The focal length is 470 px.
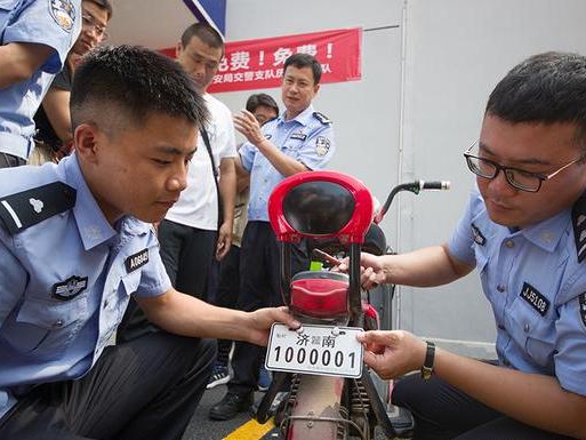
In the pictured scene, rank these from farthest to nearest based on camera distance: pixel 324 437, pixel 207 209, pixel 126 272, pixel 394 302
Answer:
pixel 394 302 > pixel 207 209 > pixel 126 272 > pixel 324 437

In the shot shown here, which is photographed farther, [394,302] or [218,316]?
[394,302]

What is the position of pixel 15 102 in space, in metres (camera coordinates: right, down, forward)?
(-0.86, -0.36, 1.45)

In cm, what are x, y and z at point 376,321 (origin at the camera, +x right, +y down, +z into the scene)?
(26, 32, 148)

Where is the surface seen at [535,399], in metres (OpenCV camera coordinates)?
(0.55, 0.40, 1.05)

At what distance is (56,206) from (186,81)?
1.39 feet

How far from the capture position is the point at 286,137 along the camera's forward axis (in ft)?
9.09

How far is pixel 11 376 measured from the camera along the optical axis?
41.2 inches

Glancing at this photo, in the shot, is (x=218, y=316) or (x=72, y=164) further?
(x=218, y=316)

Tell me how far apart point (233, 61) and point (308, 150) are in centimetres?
225

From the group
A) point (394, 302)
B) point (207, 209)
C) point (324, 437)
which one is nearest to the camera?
point (324, 437)

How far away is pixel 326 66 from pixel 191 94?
10.4 ft

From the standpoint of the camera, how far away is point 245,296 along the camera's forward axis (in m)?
2.51

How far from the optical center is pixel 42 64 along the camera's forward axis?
57.7 inches

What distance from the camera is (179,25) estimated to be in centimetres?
424

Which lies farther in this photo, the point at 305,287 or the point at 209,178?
the point at 209,178

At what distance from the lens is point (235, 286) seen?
304cm

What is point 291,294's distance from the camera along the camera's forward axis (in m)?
1.14

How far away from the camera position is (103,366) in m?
1.30

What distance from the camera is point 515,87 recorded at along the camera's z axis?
3.39 ft

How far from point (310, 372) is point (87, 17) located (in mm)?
1691

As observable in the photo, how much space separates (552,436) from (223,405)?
1.53m

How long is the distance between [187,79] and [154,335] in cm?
78
